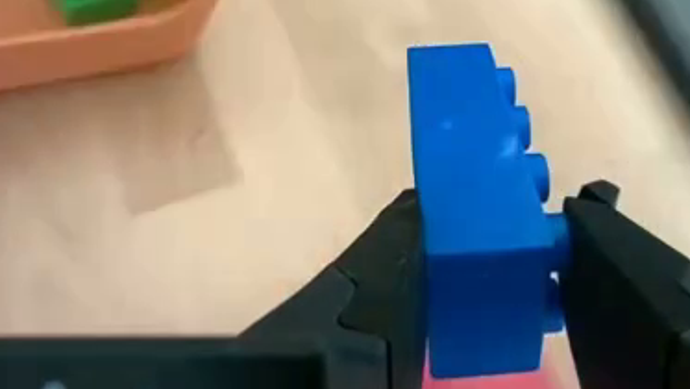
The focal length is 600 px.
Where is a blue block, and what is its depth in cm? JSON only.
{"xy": [498, 247], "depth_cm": 8.8}
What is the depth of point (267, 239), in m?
0.258
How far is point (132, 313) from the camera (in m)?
0.225
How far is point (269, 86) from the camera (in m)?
0.293
